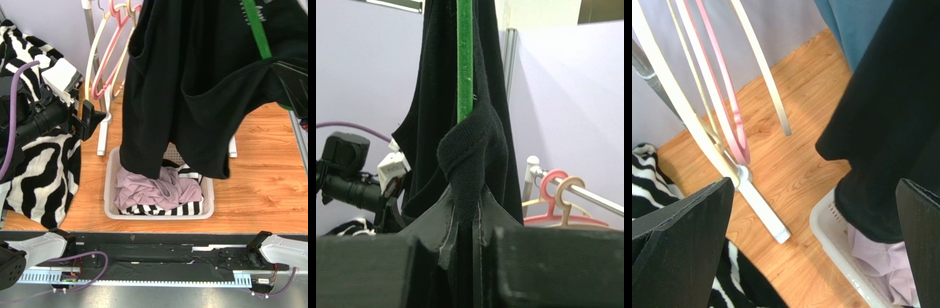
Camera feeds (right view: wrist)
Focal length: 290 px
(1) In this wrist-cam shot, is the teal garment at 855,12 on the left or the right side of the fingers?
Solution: Right
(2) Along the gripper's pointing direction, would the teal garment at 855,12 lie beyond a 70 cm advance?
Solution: No
